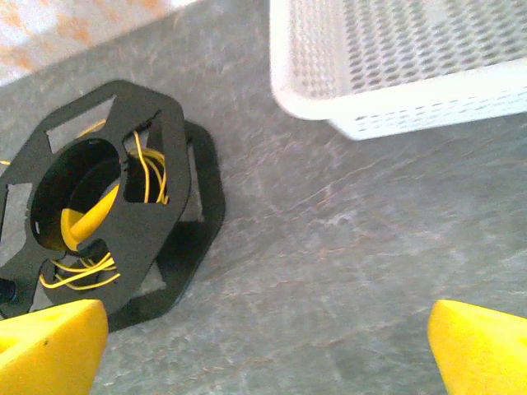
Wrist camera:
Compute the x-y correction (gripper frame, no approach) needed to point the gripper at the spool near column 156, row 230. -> left: 92mm / down: 71mm
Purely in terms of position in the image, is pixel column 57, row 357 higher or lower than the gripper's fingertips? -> lower
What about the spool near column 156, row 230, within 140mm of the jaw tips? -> no
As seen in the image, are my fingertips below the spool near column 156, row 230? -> yes
